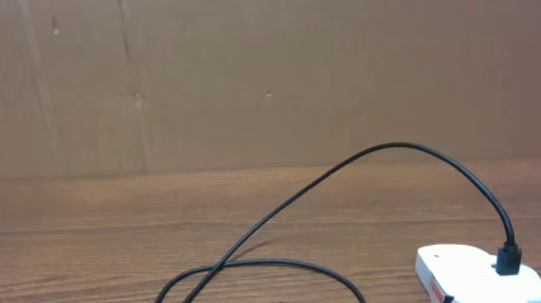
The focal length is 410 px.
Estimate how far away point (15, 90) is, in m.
0.61
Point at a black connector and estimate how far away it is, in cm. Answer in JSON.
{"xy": [507, 266], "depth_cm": 28.3}
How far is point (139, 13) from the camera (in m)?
0.56
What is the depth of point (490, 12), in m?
0.53
